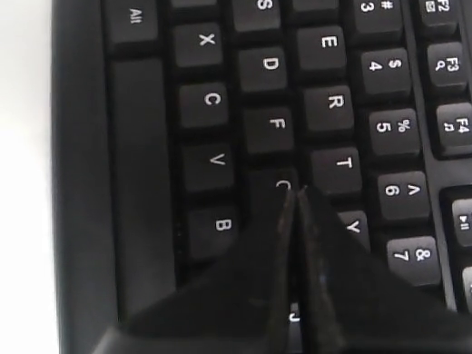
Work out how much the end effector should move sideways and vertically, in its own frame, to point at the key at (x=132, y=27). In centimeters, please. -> left 4.9, up 5.1
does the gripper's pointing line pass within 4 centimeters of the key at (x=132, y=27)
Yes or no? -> no
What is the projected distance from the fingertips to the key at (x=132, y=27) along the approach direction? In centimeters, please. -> 3.8
